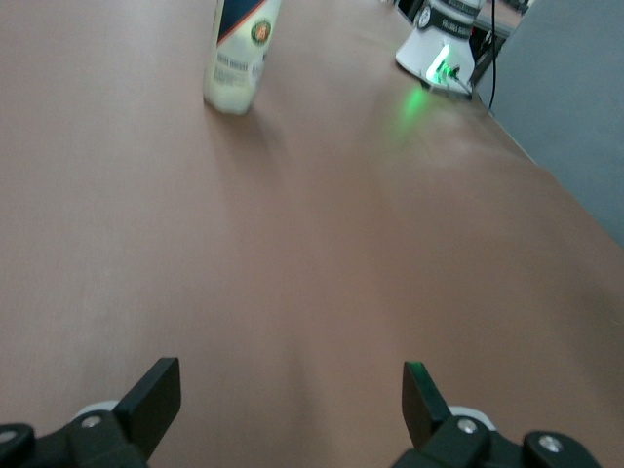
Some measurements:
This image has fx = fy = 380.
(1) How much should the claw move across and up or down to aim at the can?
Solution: 81 mm to the left / 266 mm up.
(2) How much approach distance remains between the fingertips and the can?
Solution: 324 mm.
